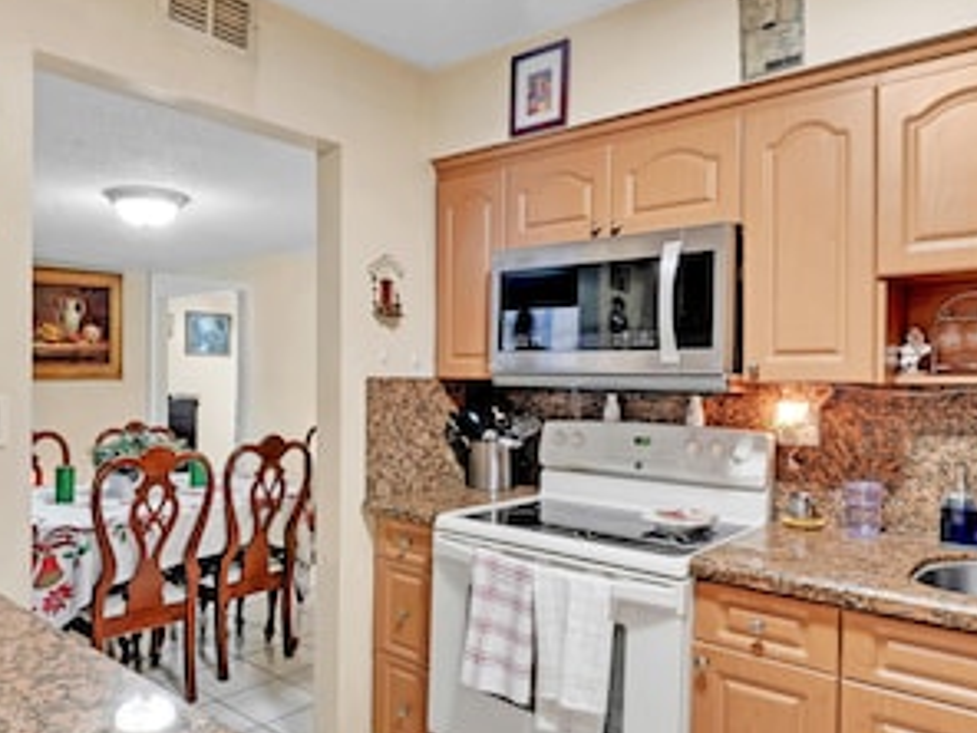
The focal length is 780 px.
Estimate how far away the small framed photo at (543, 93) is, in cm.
239.1
